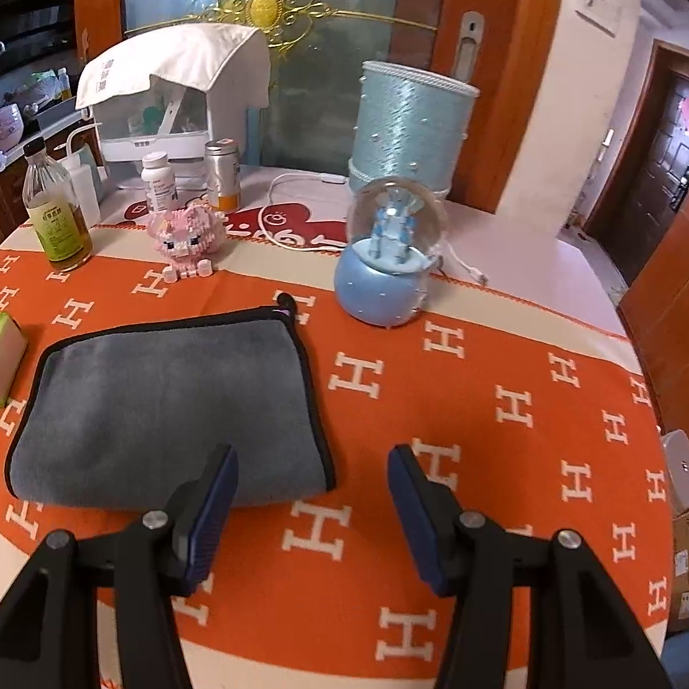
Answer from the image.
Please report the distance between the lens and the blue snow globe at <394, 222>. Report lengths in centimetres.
About 29.6 centimetres from the camera.
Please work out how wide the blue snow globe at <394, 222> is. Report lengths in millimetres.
Just about 87 millimetres.
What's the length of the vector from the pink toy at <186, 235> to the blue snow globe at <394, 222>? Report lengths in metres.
Close to 0.226 metres.
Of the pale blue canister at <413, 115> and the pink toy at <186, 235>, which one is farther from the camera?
The pink toy, by depth.
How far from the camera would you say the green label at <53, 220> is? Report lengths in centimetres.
32.8 centimetres, roughly.
